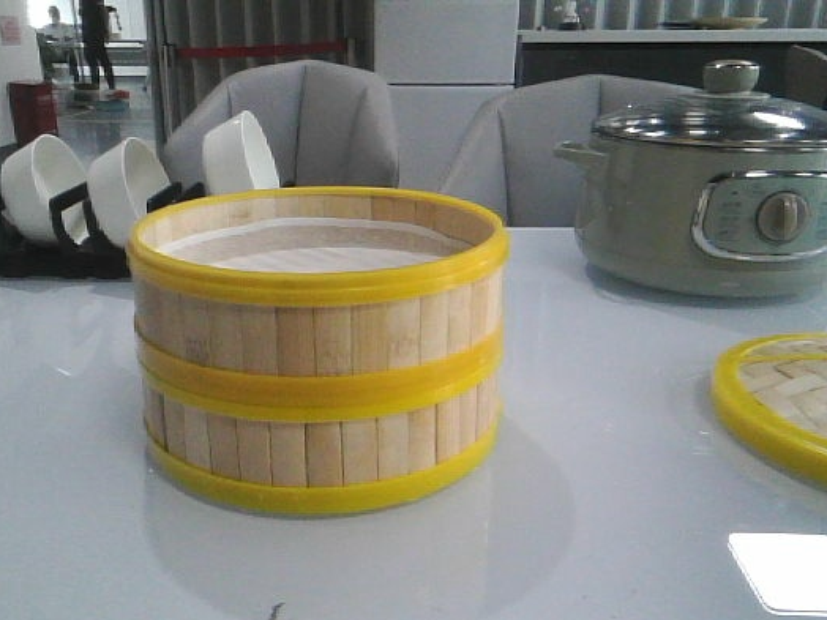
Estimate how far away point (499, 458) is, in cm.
45.9
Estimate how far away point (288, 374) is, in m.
0.37
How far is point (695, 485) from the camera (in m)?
0.43
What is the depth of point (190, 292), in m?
0.37
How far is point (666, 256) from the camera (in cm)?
67.1
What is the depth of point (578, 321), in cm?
66.5
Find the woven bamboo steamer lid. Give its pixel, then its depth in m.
(808, 399), 0.458 m
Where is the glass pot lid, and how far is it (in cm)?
(729, 109), 69.9 cm
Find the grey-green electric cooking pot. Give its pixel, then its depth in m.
(674, 221), 0.659 m
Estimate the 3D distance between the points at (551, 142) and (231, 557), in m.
0.89
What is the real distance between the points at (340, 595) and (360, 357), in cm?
11.1
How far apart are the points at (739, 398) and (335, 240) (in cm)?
28.8
